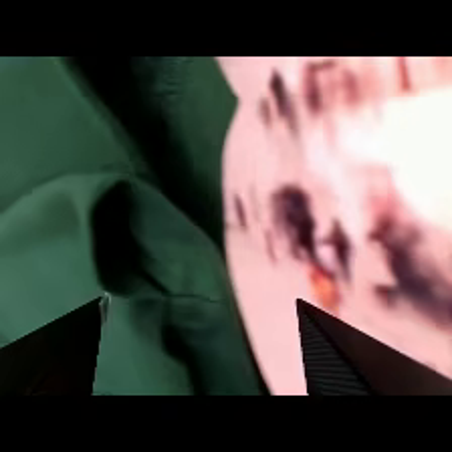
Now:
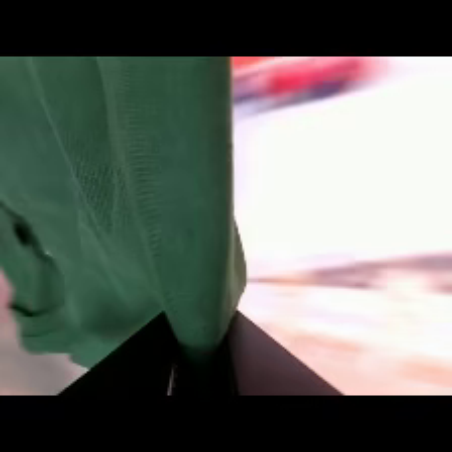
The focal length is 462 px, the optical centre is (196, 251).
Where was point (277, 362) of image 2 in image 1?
on the gripper
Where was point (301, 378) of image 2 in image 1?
on the gripper
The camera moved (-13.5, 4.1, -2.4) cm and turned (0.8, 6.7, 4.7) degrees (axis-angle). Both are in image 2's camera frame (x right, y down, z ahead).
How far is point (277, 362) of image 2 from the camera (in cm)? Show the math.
Match in image 1: it moves with the camera, so can't triangulate
Depth ≈ 14.3 cm
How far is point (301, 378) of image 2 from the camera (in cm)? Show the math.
Match in image 1: it moves with the camera, so can't triangulate
Depth ≈ 13.3 cm
